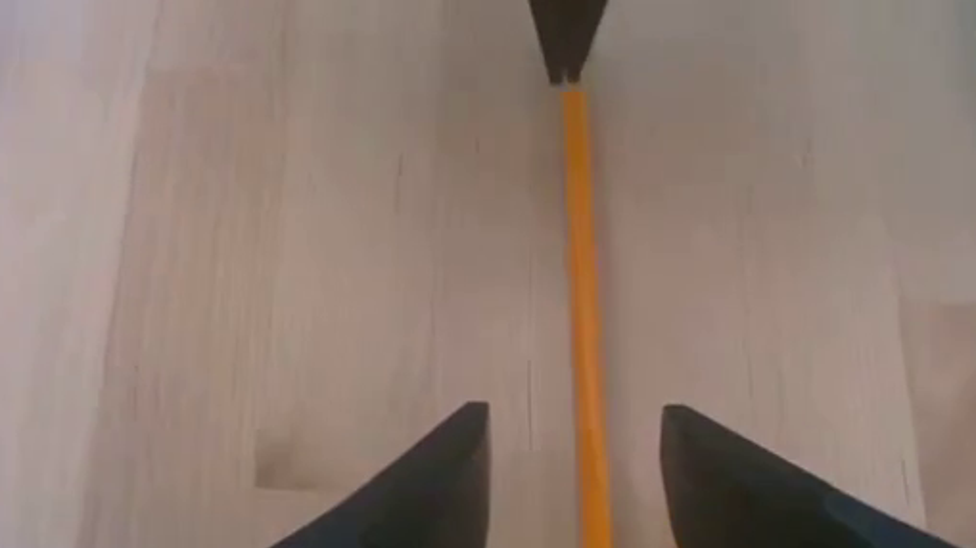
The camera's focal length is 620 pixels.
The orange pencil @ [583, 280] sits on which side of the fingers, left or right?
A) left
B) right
B)
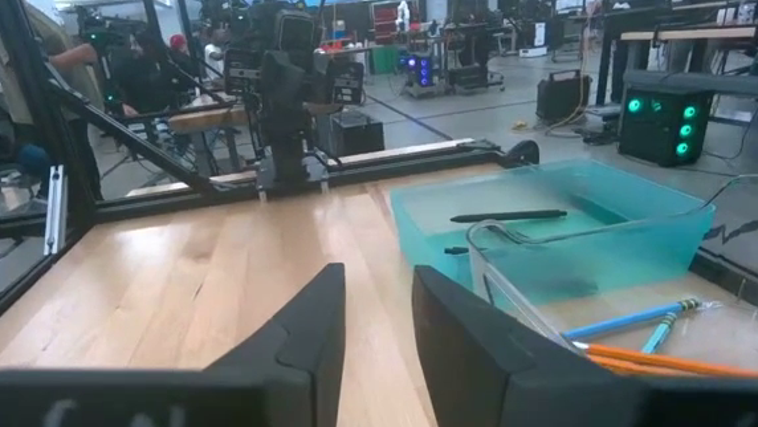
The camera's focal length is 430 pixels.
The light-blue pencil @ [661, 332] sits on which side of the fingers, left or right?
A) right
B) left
A)
